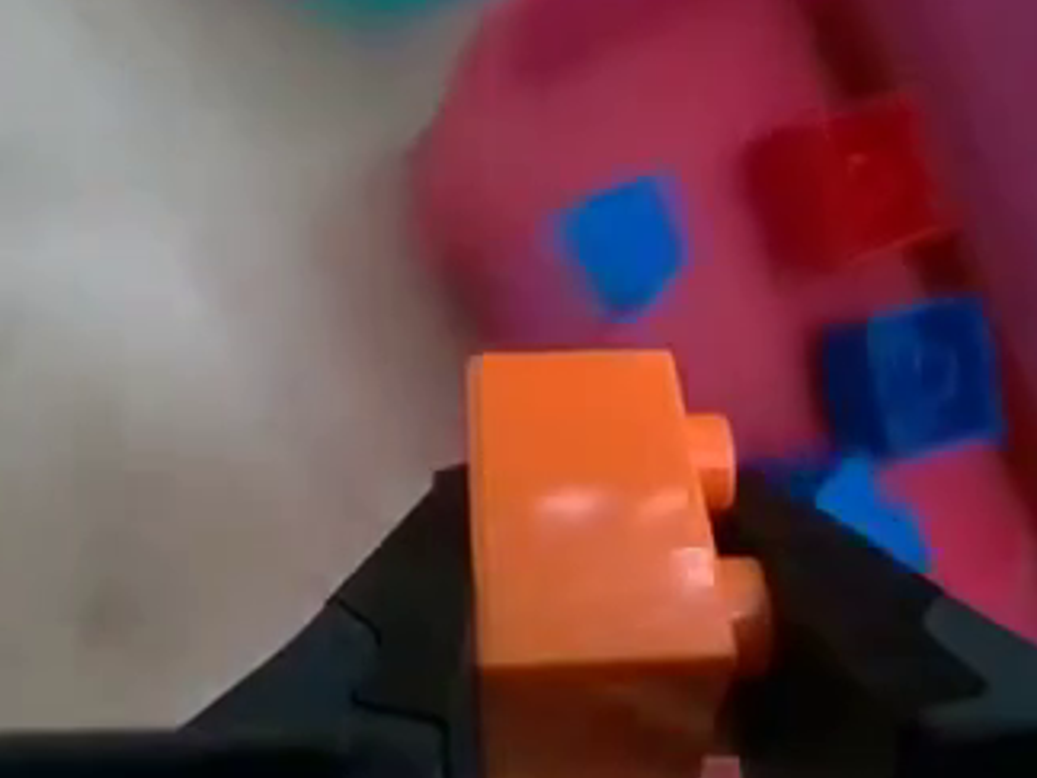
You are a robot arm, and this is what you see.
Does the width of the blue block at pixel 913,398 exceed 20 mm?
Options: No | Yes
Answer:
Yes
